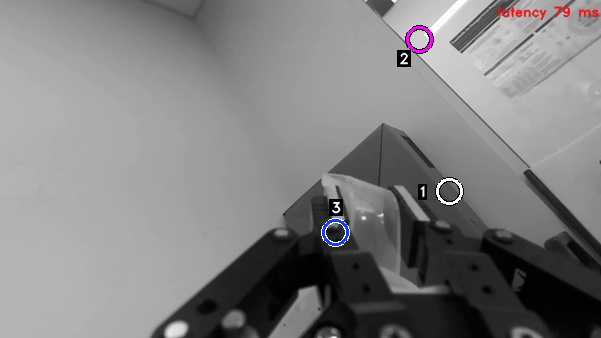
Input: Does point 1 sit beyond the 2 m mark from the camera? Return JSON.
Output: {"value": false}
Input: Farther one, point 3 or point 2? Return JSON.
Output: {"value": "point 2"}
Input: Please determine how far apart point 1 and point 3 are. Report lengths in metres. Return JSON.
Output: {"value_m": 1.00}
